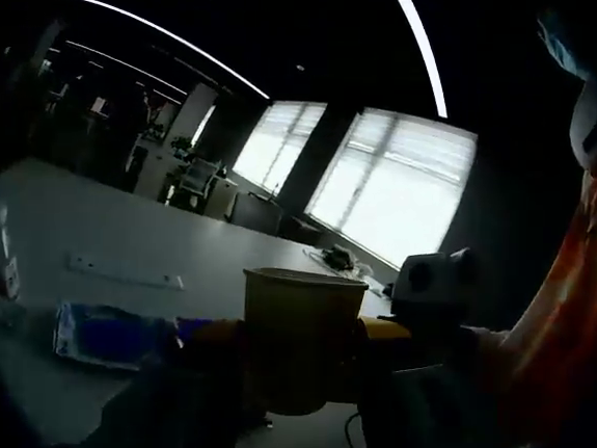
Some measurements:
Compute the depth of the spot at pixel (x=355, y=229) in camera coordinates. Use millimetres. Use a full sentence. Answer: In camera coordinates, the spot at pixel (x=355, y=229) has a depth of 2555 mm.
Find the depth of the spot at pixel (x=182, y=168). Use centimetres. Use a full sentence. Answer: Along the camera's viewing axis, the spot at pixel (x=182, y=168) is 300.9 cm out.
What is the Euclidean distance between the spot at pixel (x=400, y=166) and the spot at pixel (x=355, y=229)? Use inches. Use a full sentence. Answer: The spot at pixel (x=355, y=229) lies at a distance from the spot at pixel (x=400, y=166) of about 36.7 in.
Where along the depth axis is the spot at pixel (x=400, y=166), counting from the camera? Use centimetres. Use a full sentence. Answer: From where the picture was taken, the spot at pixel (x=400, y=166) is about 235.0 cm away.
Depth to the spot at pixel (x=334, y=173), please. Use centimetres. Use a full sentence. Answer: The spot at pixel (x=334, y=173) appears at a camera distance of 293.0 cm.
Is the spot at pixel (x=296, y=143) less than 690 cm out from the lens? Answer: yes
